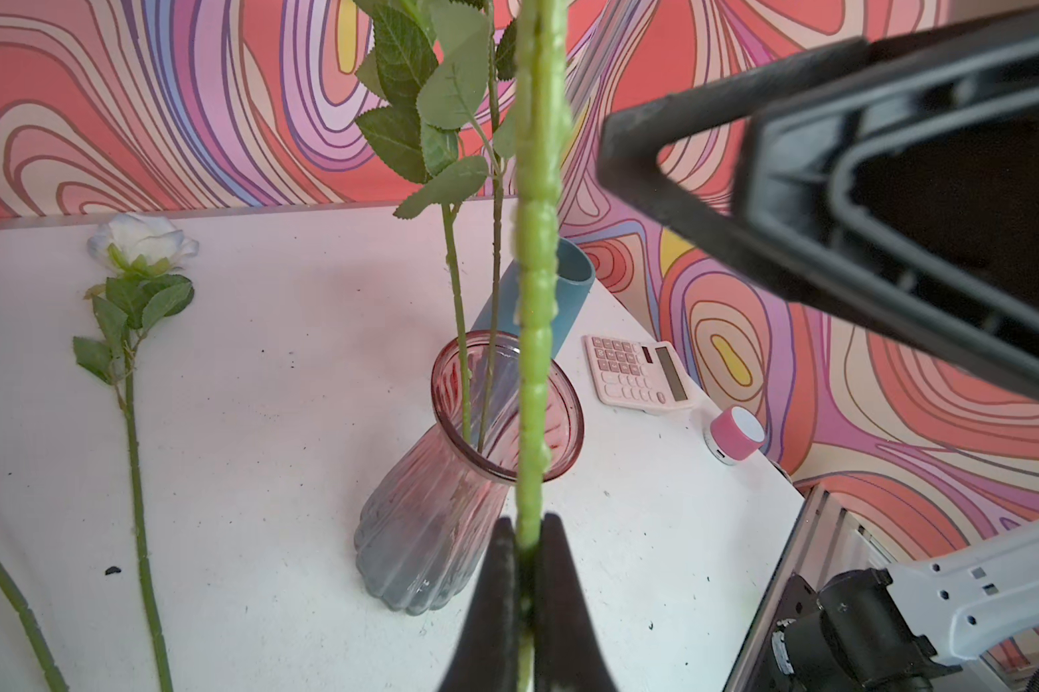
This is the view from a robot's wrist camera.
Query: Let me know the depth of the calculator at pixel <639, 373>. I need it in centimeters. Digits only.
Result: 66.3
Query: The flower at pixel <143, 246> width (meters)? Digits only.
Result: 0.055
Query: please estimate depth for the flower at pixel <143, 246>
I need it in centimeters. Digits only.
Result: 43.0
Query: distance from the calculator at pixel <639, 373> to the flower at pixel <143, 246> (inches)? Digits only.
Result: 24.1
